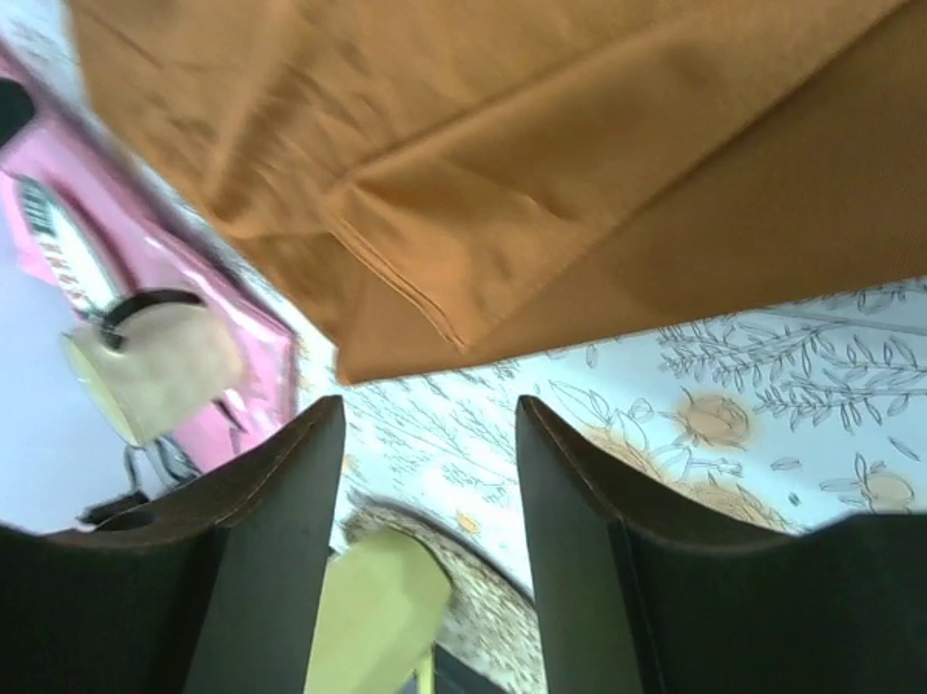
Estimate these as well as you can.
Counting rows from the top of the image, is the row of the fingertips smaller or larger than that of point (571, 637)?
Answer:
Smaller.
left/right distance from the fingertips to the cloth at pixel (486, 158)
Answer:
1.8 centimetres right.
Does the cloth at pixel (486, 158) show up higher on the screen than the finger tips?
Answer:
Yes.
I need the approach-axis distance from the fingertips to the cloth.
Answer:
About 8.3 centimetres.
